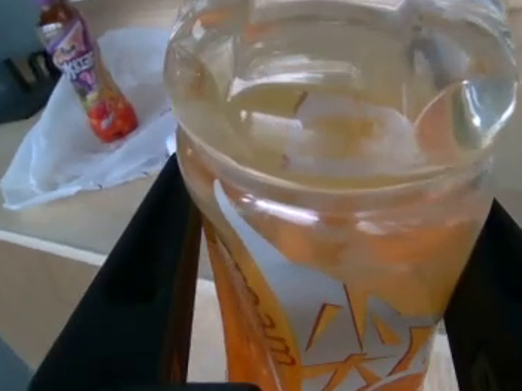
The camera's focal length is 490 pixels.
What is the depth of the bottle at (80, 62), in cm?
65.3
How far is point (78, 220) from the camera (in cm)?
56.0
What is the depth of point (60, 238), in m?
0.538
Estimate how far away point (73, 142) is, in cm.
70.8
